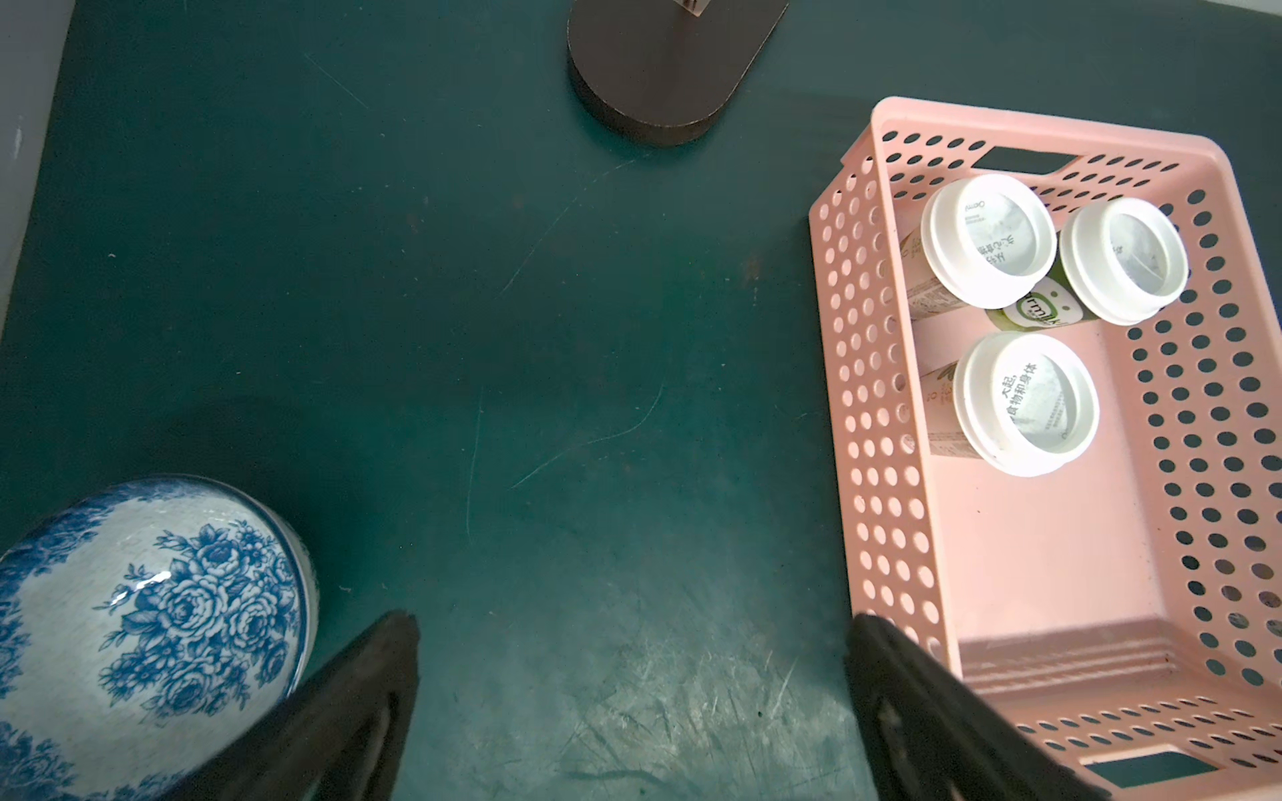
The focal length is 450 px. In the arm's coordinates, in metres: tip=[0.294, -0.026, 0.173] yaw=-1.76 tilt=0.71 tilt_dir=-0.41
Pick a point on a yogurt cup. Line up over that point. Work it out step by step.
Yogurt cup: pixel (1012, 402)
Spot straight below the gripper: (582, 550)
Offset right in the picture ≈ 0.221 m
Offset up in the picture ≈ 0.072 m
Picture right, in the arm's axes = (cos(yaw), sin(yaw)) = (cos(-1.76), sin(-1.76)) = (-0.188, -0.982)
Picture up, in the arm's axes = (-sin(yaw), cos(yaw)) = (0.982, -0.188)
Move = offset right × picture right + offset up × picture up = 0.221 × (-0.188, -0.982) + 0.072 × (0.982, -0.188) = (0.029, -0.231) m
Target = tip + move = (0.294, -0.026) + (0.029, -0.231) = (0.323, -0.257) m
Length of the move = √(0.029² + (-0.231)²) = 0.233 m
Lined up already (within 0.02 m)? 0.233 ≥ 0.02, so no
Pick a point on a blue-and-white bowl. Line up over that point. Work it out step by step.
Blue-and-white bowl: pixel (157, 591)
Spot straight below the gripper: (582, 550)
Offset right in the picture ≈ -0.194 m
Offset up in the picture ≈ -0.012 m
Picture right, in the arm's axes = (cos(yaw), sin(yaw)) = (cos(-1.76), sin(-1.76)) = (-0.188, -0.982)
Picture up, in the arm's axes = (-sin(yaw), cos(yaw)) = (0.982, -0.188)
Move = offset right × picture right + offset up × picture up = -0.194 × (-0.188, -0.982) + (-0.012) × (0.982, -0.188) = (0.025, 0.193) m
Target = tip + move = (0.294, -0.026) + (0.025, 0.193) = (0.319, 0.167) m
Length of the move = √(0.025² + 0.193²) = 0.195 m
Lined up already (within 0.02 m)? 0.195 ≥ 0.02, so no
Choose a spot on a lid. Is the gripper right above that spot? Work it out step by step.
Lid: pixel (1124, 257)
Spot straight below the gripper: (582, 550)
Offset right in the picture ≈ 0.306 m
Offset up in the picture ≈ 0.153 m
Picture right, in the arm's axes = (cos(yaw), sin(yaw)) = (cos(-1.76), sin(-1.76)) = (-0.188, -0.982)
Picture up, in the arm's axes = (-sin(yaw), cos(yaw)) = (0.982, -0.188)
Move = offset right × picture right + offset up × picture up = 0.306 × (-0.188, -0.982) + 0.153 × (0.982, -0.188) = (0.093, -0.329) m
Target = tip + move = (0.294, -0.026) + (0.093, -0.329) = (0.387, -0.355) m
Length of the move = √(0.093² + (-0.329)²) = 0.342 m
Lined up (within 0.02 m)? 0.342 ≥ 0.02, so no
